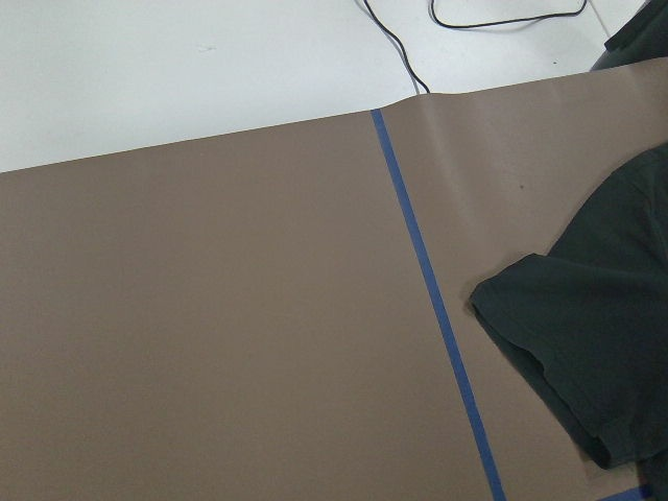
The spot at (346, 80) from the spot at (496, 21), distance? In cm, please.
24.6 centimeters

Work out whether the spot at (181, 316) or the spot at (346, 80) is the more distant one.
The spot at (346, 80)

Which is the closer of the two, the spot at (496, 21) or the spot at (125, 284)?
The spot at (125, 284)

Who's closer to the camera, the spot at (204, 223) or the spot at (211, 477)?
The spot at (211, 477)

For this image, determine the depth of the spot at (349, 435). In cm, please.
39.6 centimeters

